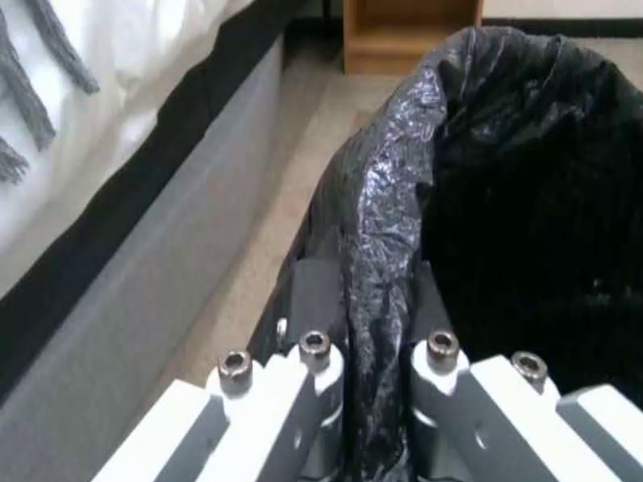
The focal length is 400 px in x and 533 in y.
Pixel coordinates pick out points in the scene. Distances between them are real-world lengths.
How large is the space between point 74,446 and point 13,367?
0.398 ft

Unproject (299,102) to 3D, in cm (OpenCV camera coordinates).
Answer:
(-6.3, -30.1, 115.0)

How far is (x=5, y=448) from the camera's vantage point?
0.34 meters

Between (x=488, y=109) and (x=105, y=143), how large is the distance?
355 millimetres

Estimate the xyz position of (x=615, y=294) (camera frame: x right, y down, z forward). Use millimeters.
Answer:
(151, 21, 198)

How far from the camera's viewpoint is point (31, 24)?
11.25 inches

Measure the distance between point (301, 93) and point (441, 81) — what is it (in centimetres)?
109.4

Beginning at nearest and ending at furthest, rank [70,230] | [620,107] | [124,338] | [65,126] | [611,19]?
[620,107], [65,126], [70,230], [124,338], [611,19]

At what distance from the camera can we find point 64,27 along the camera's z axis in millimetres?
303

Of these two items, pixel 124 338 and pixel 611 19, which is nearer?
pixel 124 338

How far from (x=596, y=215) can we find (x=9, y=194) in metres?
0.36

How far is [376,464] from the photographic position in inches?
3.78

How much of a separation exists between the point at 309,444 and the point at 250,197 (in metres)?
0.70

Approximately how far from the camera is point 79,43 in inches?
12.49

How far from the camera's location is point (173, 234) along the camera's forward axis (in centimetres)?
54.6

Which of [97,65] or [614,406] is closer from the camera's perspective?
[614,406]

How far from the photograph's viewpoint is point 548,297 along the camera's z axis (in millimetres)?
211

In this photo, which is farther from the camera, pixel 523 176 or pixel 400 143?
pixel 523 176

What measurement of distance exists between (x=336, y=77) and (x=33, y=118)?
1051mm

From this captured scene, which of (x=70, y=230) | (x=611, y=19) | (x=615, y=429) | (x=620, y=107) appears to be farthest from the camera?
(x=611, y=19)

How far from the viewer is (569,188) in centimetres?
19.0

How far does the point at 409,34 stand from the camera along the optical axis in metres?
1.25

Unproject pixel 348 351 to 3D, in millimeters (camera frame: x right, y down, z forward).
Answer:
(7, 21, 101)
